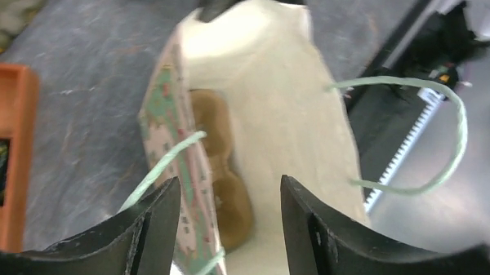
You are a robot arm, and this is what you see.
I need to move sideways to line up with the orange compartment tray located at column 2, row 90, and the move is 30.4 cm left.
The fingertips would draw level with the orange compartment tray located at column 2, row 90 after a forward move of 24.1 cm.
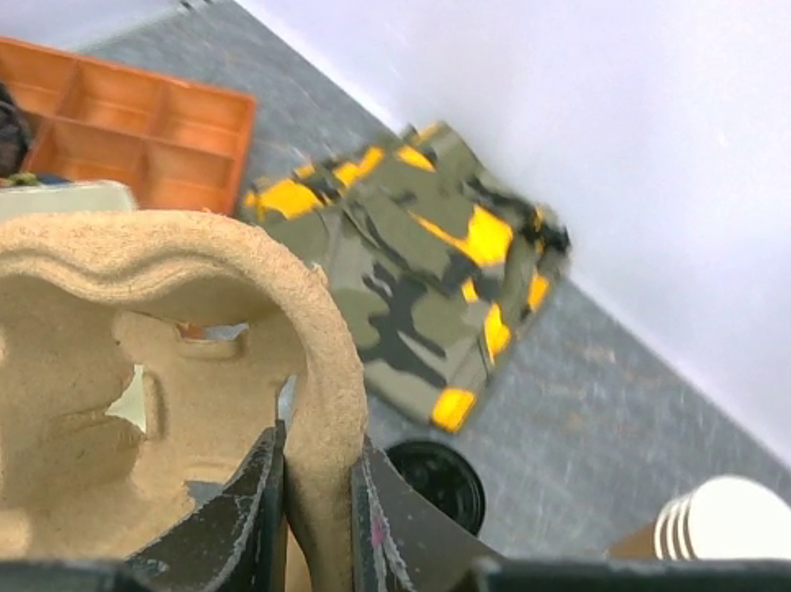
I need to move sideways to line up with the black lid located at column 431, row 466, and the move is 8.0 cm right.
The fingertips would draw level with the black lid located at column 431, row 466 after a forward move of 16.7 cm.
